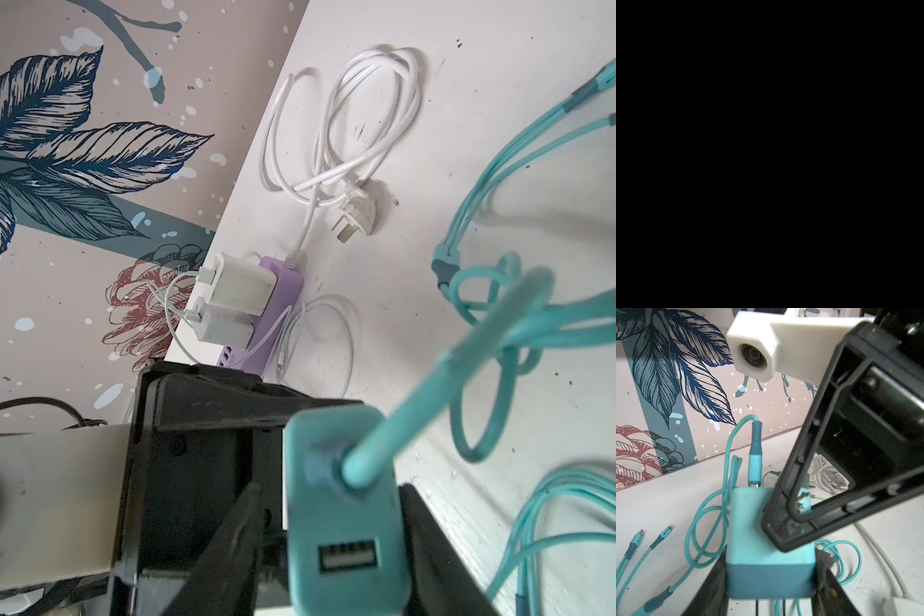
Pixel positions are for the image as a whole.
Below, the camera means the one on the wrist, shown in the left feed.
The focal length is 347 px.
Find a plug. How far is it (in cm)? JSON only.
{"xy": [345, 532], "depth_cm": 7.5}
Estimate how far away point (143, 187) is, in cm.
54.3
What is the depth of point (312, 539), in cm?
7.5
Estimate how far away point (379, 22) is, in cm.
36.3
